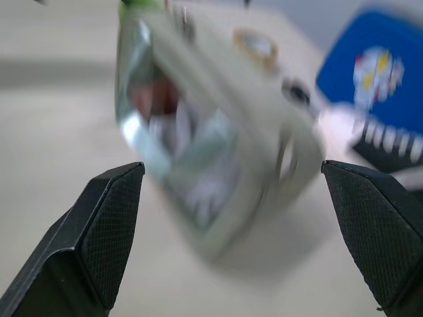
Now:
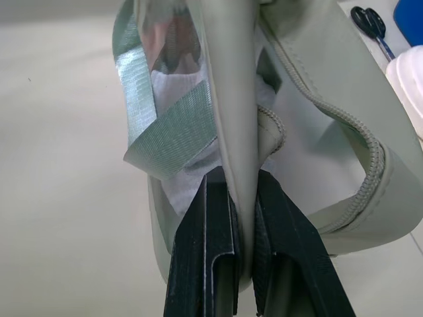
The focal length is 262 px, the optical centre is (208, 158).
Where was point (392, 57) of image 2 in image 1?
[314, 117]
